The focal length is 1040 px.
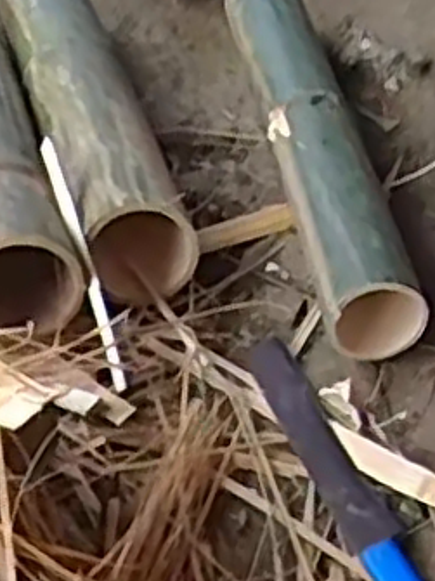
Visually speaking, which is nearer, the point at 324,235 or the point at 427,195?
the point at 324,235

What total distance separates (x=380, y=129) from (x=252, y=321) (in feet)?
1.316

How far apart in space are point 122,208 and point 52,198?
6.5 centimetres

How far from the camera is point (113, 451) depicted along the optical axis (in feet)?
3.030

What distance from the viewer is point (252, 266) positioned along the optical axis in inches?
45.28

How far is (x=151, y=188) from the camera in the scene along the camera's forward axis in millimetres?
1029

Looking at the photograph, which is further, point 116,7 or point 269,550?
point 116,7

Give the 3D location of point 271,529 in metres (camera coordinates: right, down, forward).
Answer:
(0.046, 0.210, 0.899)

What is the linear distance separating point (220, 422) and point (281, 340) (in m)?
0.130

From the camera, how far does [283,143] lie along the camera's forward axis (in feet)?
3.979

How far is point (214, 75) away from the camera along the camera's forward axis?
1.526m

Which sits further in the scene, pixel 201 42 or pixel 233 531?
pixel 201 42

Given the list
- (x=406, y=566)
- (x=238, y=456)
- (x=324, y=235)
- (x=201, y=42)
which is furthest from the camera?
(x=201, y=42)

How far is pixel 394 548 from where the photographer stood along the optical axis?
2.854ft

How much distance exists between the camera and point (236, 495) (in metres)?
0.928

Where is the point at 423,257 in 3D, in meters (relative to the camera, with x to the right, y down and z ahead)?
(0.227, -0.037, 1.132)

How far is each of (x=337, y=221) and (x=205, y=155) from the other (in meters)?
0.330

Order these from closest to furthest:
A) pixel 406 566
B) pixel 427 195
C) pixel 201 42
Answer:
pixel 406 566
pixel 427 195
pixel 201 42

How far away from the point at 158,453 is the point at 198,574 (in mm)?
122

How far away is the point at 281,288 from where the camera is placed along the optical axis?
1.127 m

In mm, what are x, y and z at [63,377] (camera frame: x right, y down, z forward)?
(-137, 78, 945)

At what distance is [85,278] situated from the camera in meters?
1.005

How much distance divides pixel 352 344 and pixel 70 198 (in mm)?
306
